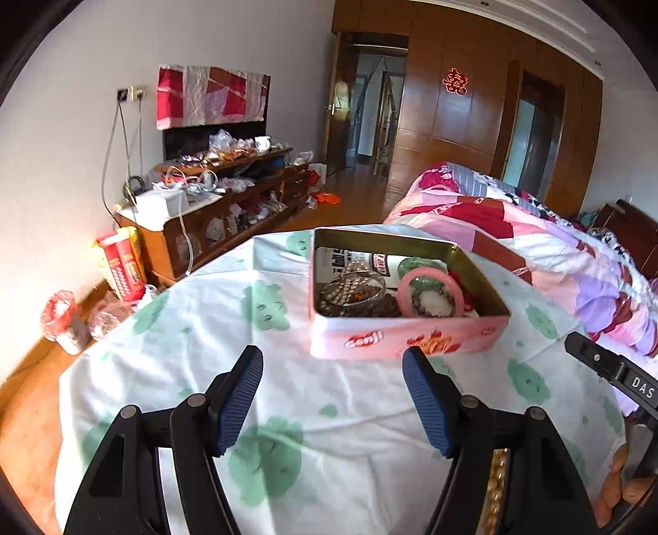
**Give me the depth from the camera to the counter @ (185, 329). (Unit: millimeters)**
~197 mm

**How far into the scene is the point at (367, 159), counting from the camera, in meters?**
~4.107 m

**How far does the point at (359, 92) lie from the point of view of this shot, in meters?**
~3.174 m

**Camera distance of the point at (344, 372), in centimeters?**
~19.6 cm

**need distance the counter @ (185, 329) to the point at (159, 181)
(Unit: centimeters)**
~131.6 cm

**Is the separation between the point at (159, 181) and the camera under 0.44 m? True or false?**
false

